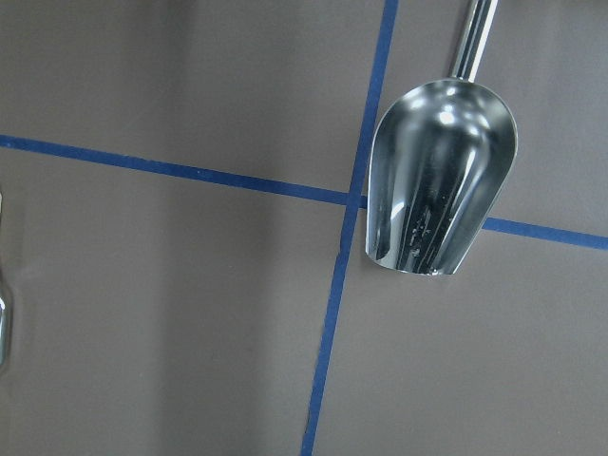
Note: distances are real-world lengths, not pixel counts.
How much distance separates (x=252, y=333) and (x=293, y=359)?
0.040m

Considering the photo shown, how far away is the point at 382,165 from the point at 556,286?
0.570 ft

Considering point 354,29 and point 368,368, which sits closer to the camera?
point 354,29

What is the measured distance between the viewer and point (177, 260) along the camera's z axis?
0.365 meters

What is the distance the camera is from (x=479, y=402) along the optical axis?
0.363m

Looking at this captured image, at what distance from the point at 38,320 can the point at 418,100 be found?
358 mm

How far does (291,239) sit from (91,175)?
0.566 ft

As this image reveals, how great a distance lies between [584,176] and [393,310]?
18.0 cm

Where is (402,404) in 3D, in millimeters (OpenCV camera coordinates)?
(81, 149, 367)

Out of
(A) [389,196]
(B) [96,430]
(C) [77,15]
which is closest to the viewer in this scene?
(A) [389,196]

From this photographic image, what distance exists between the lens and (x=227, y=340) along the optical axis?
370 millimetres

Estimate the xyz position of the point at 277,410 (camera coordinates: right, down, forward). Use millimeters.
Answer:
(-23, 157, 374)

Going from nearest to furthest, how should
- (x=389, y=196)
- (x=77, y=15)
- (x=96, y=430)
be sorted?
(x=389, y=196)
(x=77, y=15)
(x=96, y=430)

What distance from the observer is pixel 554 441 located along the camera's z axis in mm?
363

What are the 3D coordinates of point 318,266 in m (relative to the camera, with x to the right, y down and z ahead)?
(0.011, 0.033, 0.358)

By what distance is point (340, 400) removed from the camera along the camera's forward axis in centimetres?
37.0

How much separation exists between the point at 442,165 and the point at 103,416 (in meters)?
0.353

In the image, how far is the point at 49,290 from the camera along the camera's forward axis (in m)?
0.374

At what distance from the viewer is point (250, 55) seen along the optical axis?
1.124 feet

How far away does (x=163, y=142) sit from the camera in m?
0.354

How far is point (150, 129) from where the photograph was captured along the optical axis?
35.4cm

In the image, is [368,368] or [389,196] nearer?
[389,196]

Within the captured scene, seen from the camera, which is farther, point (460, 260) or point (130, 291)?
point (130, 291)
